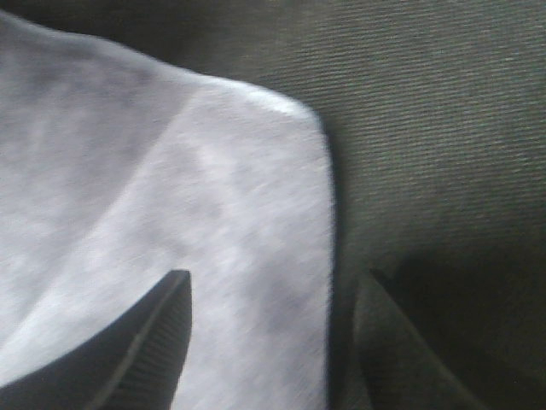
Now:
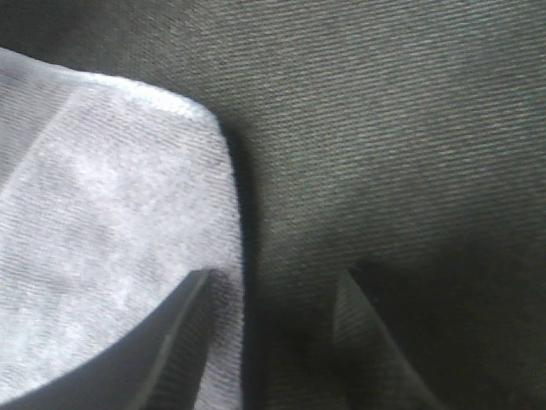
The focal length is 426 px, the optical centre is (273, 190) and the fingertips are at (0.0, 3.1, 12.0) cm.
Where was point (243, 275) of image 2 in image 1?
[332, 254]
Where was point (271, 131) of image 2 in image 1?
[360, 133]
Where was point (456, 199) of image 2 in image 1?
[527, 201]
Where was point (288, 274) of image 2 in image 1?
[370, 258]
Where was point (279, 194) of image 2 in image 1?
[365, 187]
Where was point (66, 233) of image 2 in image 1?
[189, 208]
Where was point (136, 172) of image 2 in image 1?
[248, 161]
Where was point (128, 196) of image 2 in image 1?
[240, 181]
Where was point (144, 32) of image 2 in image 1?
[255, 42]
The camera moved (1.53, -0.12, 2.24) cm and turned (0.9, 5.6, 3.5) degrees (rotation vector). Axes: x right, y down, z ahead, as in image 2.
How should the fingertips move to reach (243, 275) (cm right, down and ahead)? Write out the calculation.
Same point in image 1: (332, 254)
Lens distortion: small
With the camera's turn undone = (332, 254) rotated by (-0.9, -5.6, -3.5) degrees = (294, 258)
Disparity in x = 294 - 243 = 51 px
Pixels from centre = 294 - 273 = 21 px
Depth = (focal length * move right - pixels from centre * move ahead) / disparity = (426 * 1.53 - 21 * 2.24) / 51 = (651.78 - 47.04) / 51 = 604.74 / 51 = 11.9 cm
Right of the camera = (x - centre x) * depth / focal length = (243 - 273) * 11.9 / 426 = -0.8 cm
Down from the camera = (y - centre y) * depth / focal length = (275 - 190) * 11.9 / 426 = 2.4 cm
From the fingertips = (right, down, depth) - fingertips = (-0.8, 2.4, 11.9) - (0.0, 3.1, 12.0) = (-0.8, -0.7, -0.1) cm
Between the fingers? yes
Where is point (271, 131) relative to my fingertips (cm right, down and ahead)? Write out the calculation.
Same point in image 1: (360, 133)
Lens distortion: small
With the camera's turn undone = (360, 133) rotated by (-0.9, -5.6, -3.5) degrees = (314, 137)
Disparity in x = 314 - 271 = 43 px
Pixels from centre = 314 - 273 = 41 px
Depth = (focal length * move right - pixels from centre * move ahead) / disparity = (426 * 1.53 - 41 * 2.24) / 43 = (651.78 - 91.84) / 43 = 559.94 / 43 = 13.0 cm
Right of the camera = (x - centre x) * depth / focal length = (271 - 273) * 13.0 / 426 = -0.1 cm
Down from the camera = (y - centre y) * depth / focal length = (131 - 190) * 13.0 / 426 = -1.8 cm
From the fingertips = (right, down, depth) - fingertips = (-0.1, -1.8, 13.0) - (0.0, 3.1, 12.0) = (-0.1, -4.9, 1.0) cm
Between the fingers? no
